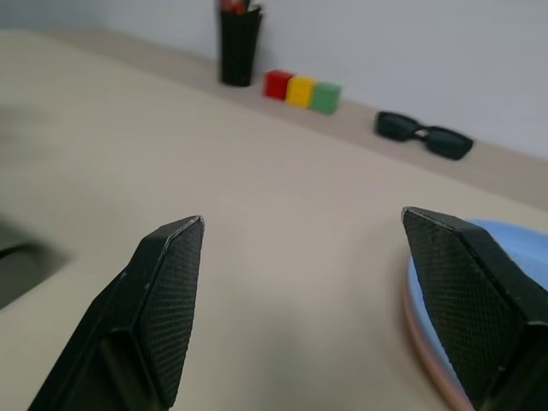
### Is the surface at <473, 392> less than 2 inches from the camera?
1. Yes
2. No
2.

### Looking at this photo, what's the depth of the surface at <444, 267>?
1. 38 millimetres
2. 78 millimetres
2.

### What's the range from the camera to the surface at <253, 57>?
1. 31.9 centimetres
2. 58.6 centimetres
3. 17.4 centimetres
2.

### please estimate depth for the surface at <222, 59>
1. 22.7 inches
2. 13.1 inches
1.

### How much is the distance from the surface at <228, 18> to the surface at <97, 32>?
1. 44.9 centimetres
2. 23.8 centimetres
1.

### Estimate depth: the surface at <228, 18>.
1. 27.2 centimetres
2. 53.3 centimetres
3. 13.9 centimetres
2.

